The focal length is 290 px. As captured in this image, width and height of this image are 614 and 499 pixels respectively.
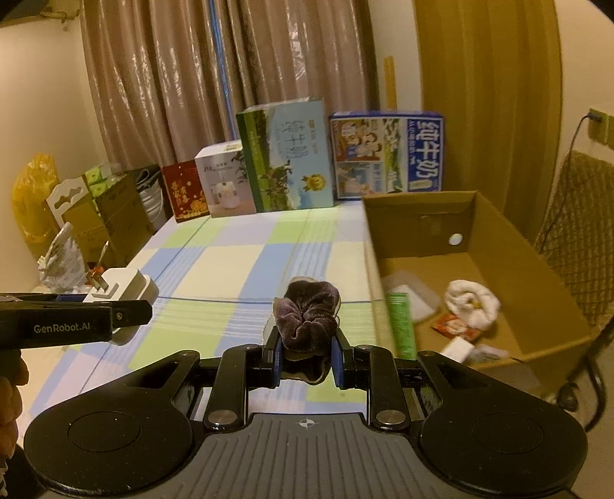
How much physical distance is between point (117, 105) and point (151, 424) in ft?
6.93

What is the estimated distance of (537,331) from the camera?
0.27 meters

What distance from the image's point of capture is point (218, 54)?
1.17m

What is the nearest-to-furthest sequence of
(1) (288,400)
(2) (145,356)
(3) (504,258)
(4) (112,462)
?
(4) (112,462)
(1) (288,400)
(3) (504,258)
(2) (145,356)

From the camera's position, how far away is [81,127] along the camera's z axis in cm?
136.3

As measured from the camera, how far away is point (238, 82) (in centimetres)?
127.4

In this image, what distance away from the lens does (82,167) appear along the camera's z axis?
1.45 metres

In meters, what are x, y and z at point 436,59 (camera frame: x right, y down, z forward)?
(0.330, -0.523, 0.536)

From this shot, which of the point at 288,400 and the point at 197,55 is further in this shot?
the point at 197,55

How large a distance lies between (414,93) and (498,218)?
0.53 metres

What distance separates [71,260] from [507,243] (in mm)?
1456

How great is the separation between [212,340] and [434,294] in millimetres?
353

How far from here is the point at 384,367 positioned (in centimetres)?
8.0

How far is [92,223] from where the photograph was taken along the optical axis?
1030 mm

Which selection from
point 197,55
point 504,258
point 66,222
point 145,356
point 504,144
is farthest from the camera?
point 197,55

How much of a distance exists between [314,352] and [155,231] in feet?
5.63

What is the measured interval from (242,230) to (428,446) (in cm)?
66.1

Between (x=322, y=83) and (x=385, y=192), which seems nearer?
(x=385, y=192)

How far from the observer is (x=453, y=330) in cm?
34.2

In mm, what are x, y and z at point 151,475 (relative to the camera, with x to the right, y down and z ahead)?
(-28, 37, 35)

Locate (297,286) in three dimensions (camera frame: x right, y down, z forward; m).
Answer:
(-0.005, 0.011, 0.154)

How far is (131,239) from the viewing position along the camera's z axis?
126.3 cm
